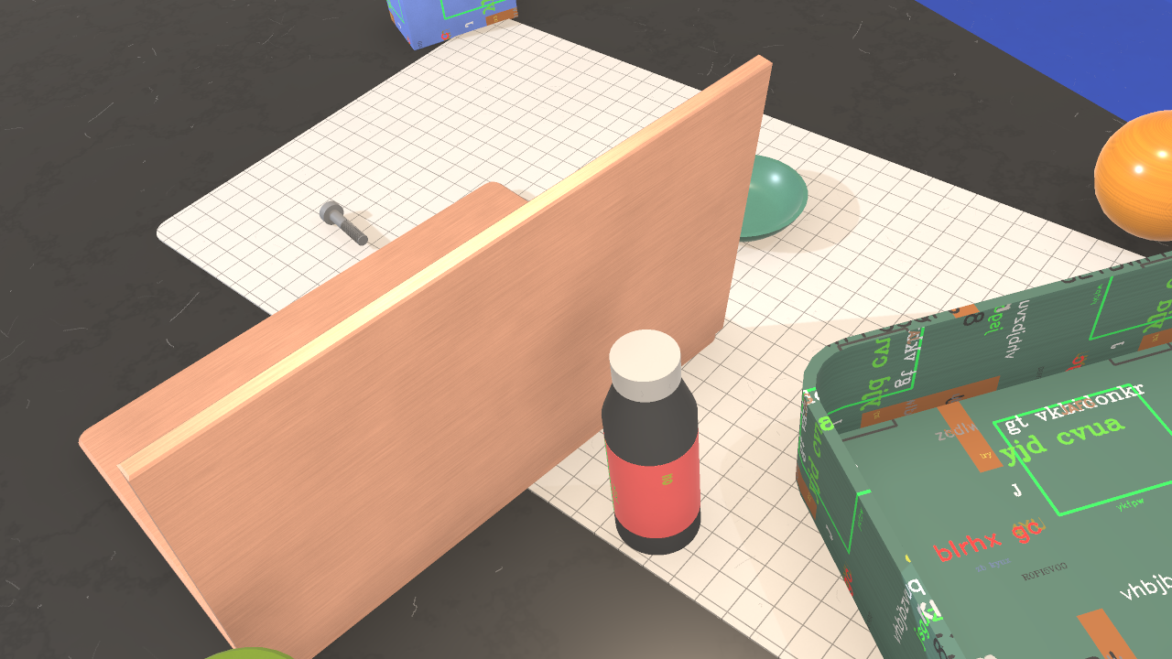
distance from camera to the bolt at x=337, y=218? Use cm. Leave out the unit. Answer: 71.0
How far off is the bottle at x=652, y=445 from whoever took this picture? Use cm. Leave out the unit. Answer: 45.9
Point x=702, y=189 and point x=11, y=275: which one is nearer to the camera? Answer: point x=702, y=189
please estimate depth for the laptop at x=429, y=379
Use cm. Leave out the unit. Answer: 42.1
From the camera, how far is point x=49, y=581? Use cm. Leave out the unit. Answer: 54.4
